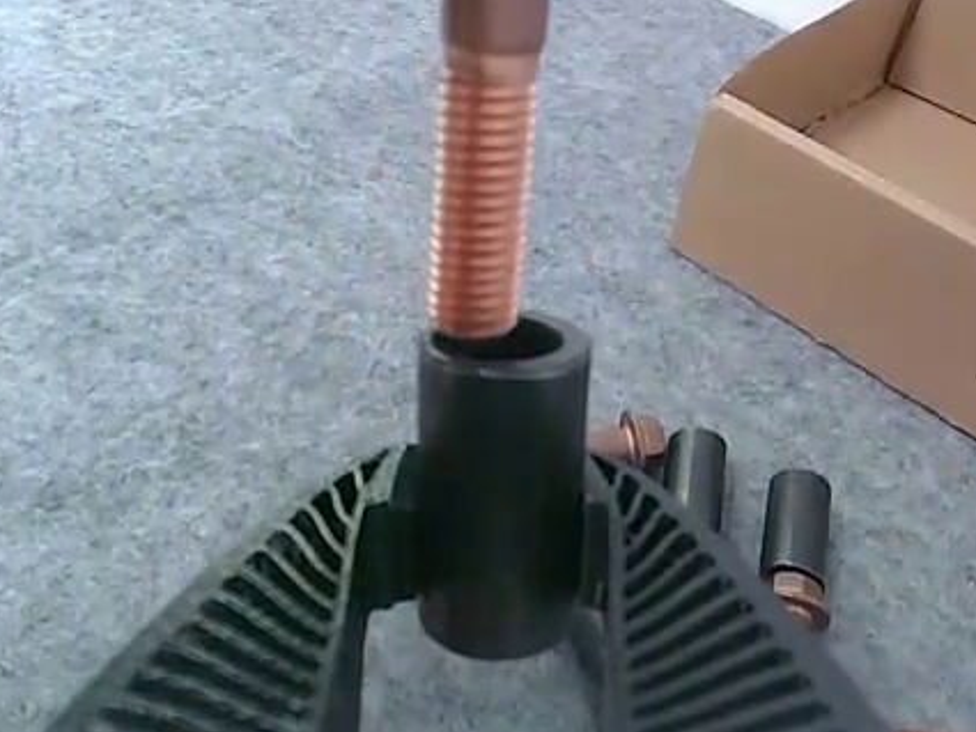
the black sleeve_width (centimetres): 2.0
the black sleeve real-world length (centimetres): 4.1
